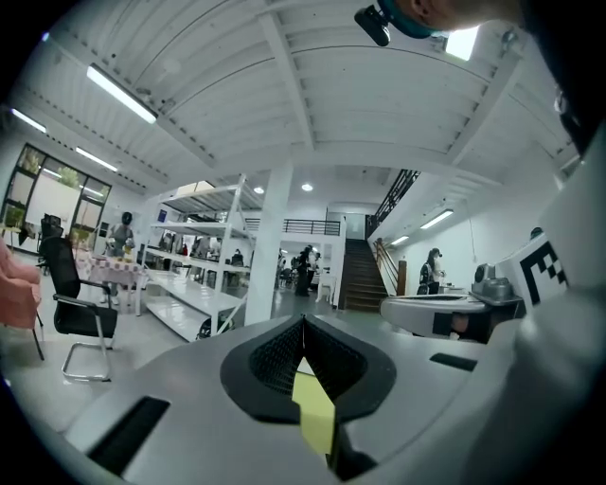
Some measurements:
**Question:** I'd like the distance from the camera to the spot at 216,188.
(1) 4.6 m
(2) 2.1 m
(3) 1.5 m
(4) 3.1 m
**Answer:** 3

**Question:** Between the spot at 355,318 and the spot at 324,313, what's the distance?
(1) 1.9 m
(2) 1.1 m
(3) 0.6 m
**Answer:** 3

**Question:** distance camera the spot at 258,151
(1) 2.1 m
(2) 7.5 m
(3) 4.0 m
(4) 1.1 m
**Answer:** 1

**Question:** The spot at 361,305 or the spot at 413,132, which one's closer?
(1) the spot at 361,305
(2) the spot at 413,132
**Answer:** 2

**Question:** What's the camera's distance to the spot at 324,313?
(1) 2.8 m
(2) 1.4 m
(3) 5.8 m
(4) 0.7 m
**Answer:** 1

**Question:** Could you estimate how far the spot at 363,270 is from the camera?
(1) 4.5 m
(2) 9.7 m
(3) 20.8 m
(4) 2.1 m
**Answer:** 1

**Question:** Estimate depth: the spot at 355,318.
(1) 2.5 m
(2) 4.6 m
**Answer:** 1

